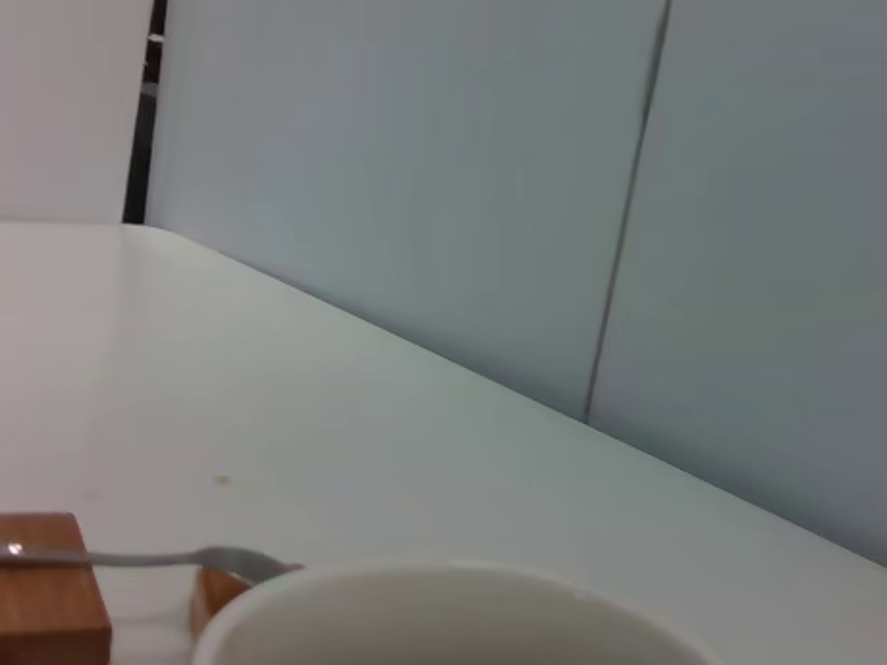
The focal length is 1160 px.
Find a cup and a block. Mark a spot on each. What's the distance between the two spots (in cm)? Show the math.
Cup: pixel (459, 646), depth ≈ 18.7 cm
Block: pixel (31, 610), depth ≈ 26.1 cm
Difference in the image plane ≈ 10.4 cm
Depth difference = 26.1 - 18.7 = 7.4 cm
Total distance = √(difference in the image plane² + depth difference²) = √(10.4² + 7.4²) = 12.8 cm
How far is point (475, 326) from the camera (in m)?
0.629
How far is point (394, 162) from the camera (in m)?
0.664
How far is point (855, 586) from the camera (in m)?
0.457
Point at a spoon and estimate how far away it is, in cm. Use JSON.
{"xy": [139, 559], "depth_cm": 35.7}
